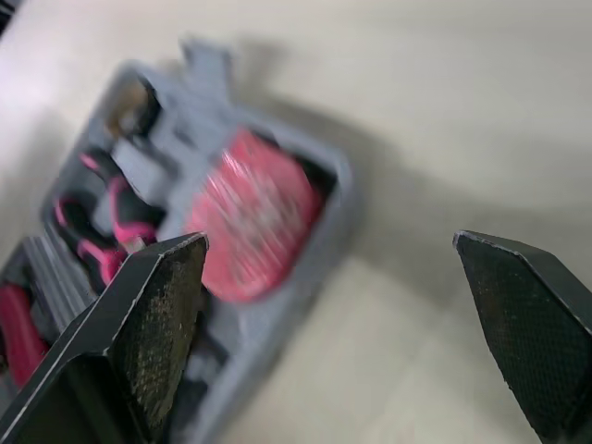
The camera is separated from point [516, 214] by 0.102 meters.
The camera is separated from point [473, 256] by 0.090 meters.
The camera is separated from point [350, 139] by 0.139 meters.
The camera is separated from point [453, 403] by 0.093 meters.
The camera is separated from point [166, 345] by 0.070 meters.
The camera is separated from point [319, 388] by 0.118 meters.
